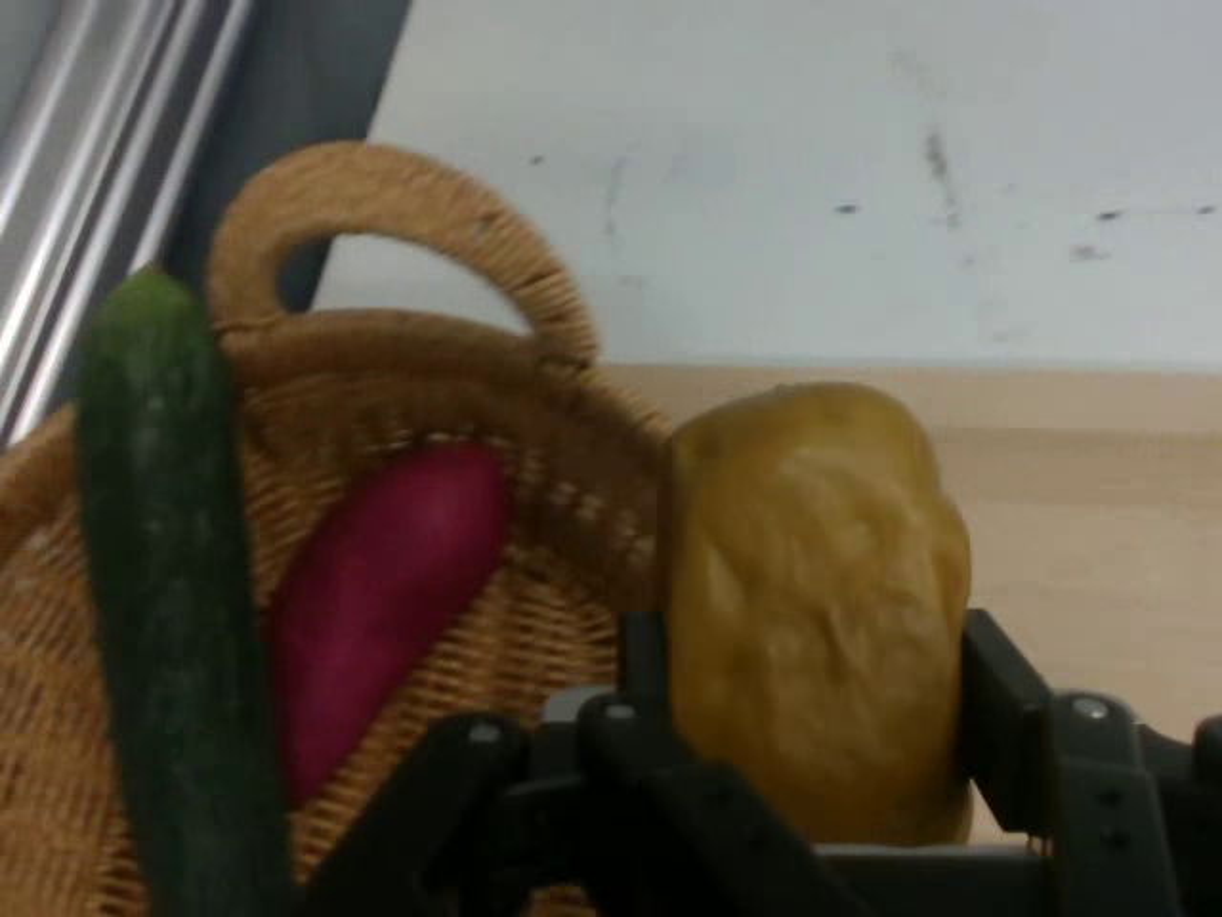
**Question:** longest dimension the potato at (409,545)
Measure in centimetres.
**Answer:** 8.9 centimeters

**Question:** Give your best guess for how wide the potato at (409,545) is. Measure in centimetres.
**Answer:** 4.5 centimeters

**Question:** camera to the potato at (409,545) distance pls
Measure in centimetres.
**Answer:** 31.2 centimeters

